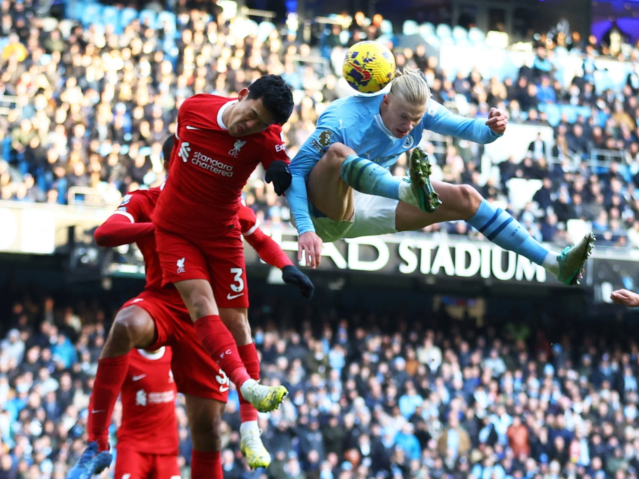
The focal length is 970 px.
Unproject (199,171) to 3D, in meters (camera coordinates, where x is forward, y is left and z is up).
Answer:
(6.24, 0.77, 0.44)

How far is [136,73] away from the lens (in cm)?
1570

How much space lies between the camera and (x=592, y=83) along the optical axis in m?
20.3

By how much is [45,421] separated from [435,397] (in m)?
5.83

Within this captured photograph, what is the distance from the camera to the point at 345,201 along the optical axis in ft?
20.7

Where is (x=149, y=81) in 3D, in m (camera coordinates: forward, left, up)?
(15.74, 2.77, 2.57)

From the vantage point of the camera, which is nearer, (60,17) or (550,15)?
(60,17)

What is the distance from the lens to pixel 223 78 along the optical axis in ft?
52.6

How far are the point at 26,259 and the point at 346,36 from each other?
7.83 meters

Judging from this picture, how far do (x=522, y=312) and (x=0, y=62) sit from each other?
1029cm

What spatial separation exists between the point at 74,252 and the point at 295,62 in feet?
19.5

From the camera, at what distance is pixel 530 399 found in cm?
1554

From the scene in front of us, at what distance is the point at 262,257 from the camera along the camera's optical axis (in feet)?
23.0

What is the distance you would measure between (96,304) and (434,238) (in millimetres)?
5512

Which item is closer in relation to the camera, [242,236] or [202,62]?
[242,236]

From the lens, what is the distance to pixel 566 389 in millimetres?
16172

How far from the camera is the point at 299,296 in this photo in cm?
1792

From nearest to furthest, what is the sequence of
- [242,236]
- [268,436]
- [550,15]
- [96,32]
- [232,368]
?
[232,368] → [242,236] → [268,436] → [96,32] → [550,15]

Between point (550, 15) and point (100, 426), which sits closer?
point (100, 426)

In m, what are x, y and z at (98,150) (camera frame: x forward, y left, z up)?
(14.38, 3.29, 1.33)

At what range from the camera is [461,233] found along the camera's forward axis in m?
16.1

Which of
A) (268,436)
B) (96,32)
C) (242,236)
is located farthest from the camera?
(96,32)

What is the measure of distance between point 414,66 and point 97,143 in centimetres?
677
